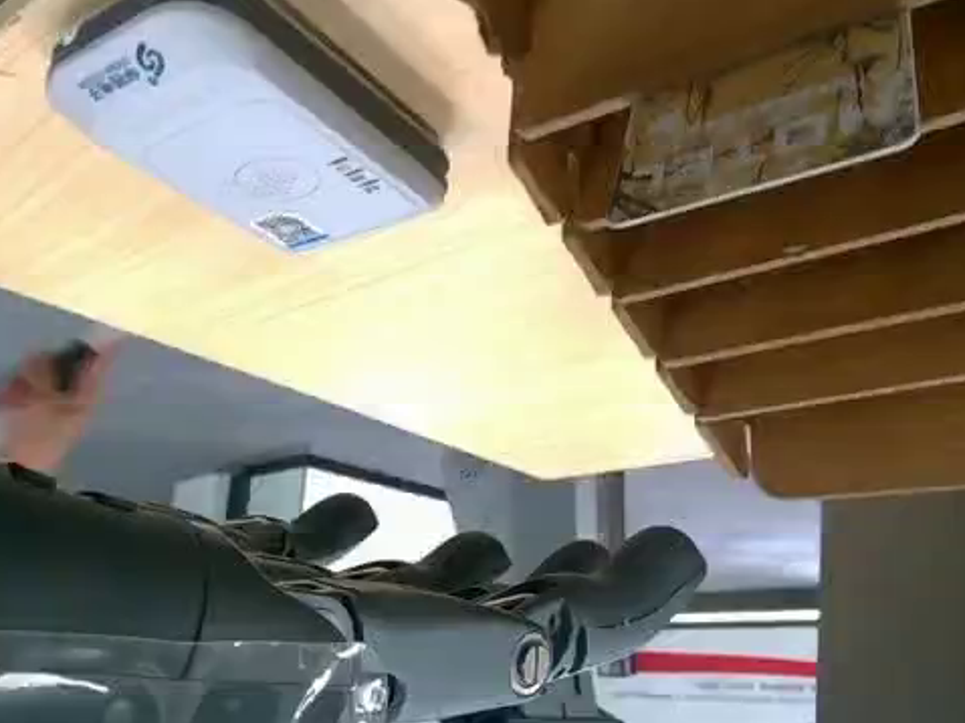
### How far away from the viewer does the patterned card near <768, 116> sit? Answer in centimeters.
The camera is 15.6 centimeters from the patterned card near <768, 116>.

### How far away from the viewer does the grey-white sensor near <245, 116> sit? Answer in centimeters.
The camera is 28.1 centimeters from the grey-white sensor near <245, 116>.

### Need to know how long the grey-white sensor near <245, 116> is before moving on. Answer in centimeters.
It's 12.6 centimeters long.

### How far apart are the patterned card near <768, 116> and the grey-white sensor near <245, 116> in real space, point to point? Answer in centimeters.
Roughly 18.1 centimeters in a straight line.

